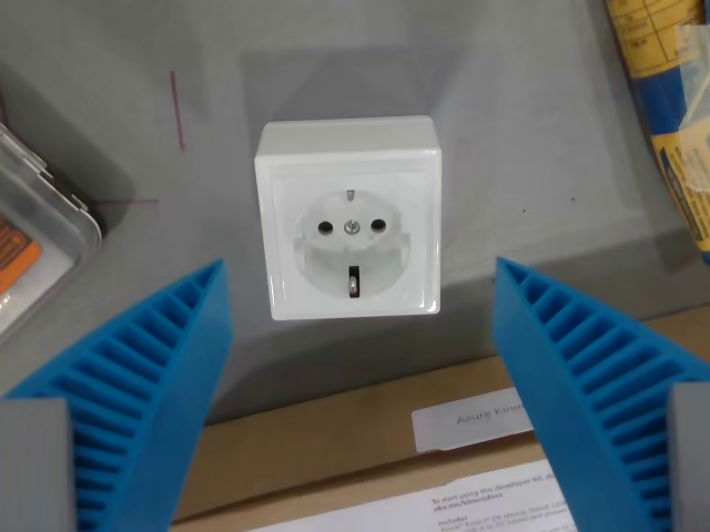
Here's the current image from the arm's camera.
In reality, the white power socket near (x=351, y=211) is 5.9cm wide.
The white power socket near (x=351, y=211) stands 5.0cm high.
